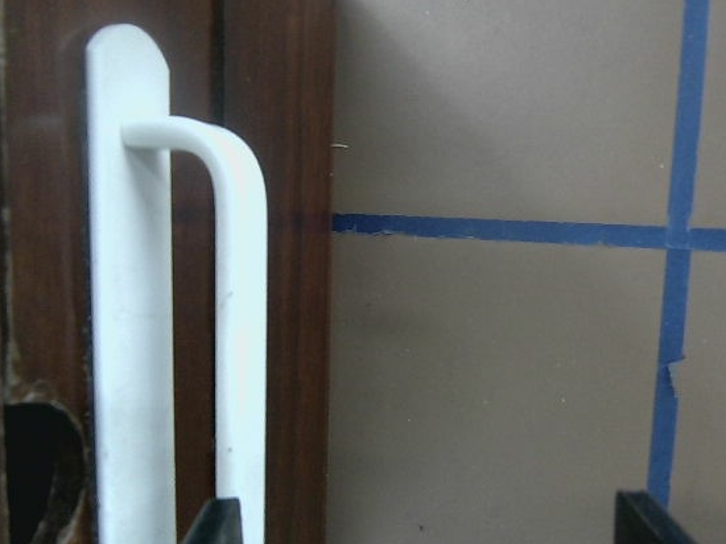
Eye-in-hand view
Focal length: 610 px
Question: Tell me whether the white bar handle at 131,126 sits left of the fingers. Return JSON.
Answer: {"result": true}

